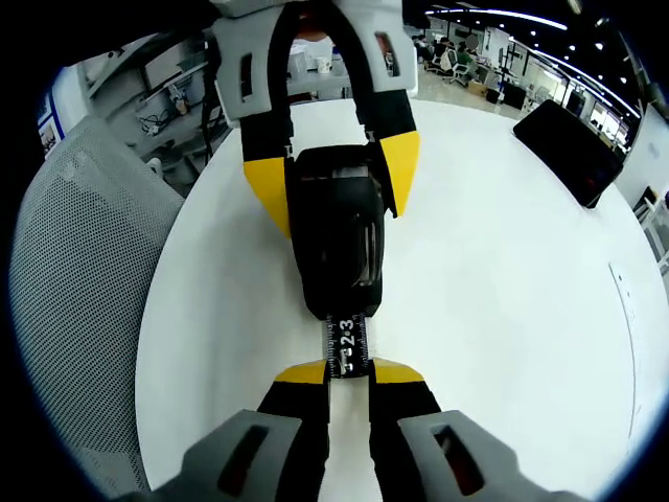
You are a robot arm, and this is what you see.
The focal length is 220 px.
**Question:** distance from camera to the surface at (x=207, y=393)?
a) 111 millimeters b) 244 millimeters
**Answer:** a) 111 millimeters

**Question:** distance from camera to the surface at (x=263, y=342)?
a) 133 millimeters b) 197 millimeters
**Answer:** a) 133 millimeters

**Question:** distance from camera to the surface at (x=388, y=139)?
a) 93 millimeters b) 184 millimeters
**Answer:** a) 93 millimeters

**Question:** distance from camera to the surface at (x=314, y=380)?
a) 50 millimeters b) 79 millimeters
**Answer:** b) 79 millimeters

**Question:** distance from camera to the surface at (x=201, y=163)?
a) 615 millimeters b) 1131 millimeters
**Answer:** b) 1131 millimeters

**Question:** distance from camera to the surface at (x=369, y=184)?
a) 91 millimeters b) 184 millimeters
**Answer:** a) 91 millimeters

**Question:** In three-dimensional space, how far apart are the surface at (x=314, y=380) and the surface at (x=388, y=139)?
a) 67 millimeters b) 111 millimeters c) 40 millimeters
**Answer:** b) 111 millimeters

